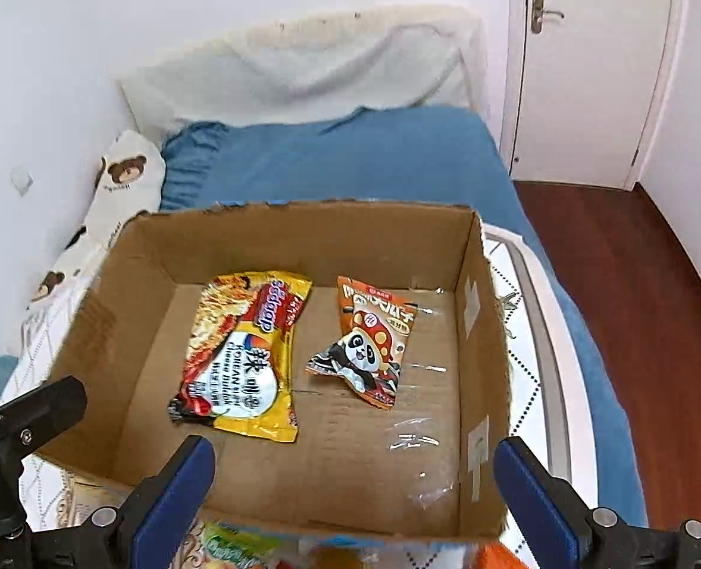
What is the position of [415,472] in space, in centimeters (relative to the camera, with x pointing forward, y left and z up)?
(24.6, -4.9, -13.9)

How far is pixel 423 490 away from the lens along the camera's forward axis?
23.5 centimetres

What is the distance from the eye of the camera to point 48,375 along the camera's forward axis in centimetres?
21.7

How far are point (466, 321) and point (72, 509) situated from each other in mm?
448

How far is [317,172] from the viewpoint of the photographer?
3.742 ft

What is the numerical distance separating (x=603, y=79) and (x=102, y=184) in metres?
2.122

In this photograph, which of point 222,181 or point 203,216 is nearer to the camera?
point 203,216

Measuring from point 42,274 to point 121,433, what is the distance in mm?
1070

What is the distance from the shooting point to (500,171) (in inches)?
41.15

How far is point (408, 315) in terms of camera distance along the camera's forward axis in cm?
33.6

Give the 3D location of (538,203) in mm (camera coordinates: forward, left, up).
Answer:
(1597, -903, 421)

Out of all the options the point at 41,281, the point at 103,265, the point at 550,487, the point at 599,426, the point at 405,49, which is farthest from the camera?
the point at 405,49

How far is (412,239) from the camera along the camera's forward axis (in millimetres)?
320

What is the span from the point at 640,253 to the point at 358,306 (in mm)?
1706

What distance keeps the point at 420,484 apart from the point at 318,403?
0.108m

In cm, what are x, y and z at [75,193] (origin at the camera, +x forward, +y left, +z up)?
(108.7, 103.9, 38.9)

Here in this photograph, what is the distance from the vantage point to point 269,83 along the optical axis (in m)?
1.311

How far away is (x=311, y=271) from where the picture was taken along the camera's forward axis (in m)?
0.359

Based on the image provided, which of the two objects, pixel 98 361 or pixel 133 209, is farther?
pixel 133 209

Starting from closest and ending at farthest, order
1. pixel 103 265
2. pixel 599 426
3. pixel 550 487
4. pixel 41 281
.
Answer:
pixel 550 487 < pixel 599 426 < pixel 103 265 < pixel 41 281

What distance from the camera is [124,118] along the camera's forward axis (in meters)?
1.334

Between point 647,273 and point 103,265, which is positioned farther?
point 647,273

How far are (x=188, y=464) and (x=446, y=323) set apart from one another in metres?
0.281
